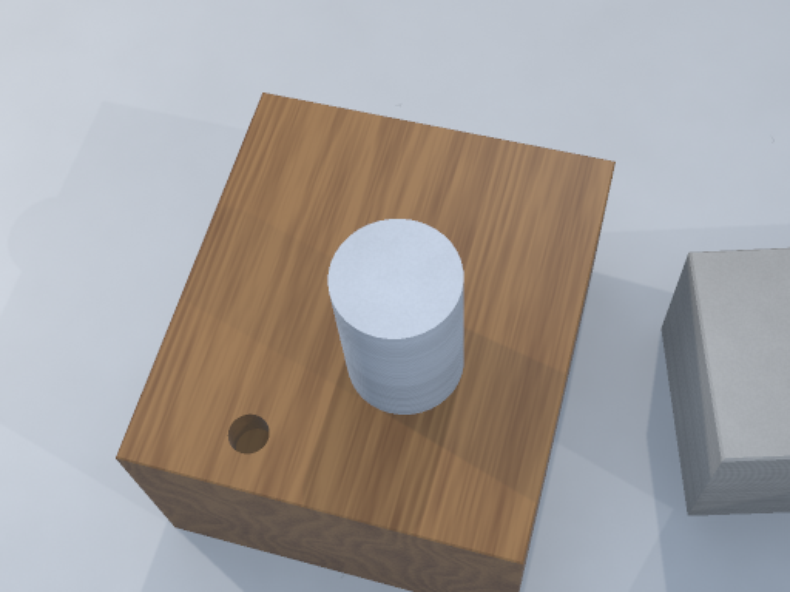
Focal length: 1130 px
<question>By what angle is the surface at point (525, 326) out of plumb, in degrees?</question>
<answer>90</answer>
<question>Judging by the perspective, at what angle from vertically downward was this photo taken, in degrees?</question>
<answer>27</answer>
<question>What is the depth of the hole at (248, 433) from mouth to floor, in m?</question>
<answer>0.012</answer>
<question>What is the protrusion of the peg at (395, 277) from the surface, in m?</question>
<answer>0.051</answer>
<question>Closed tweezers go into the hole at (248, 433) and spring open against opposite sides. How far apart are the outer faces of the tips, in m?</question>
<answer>0.012</answer>
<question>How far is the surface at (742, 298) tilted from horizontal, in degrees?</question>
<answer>0</answer>
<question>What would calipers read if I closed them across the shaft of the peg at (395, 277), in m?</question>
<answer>0.034</answer>
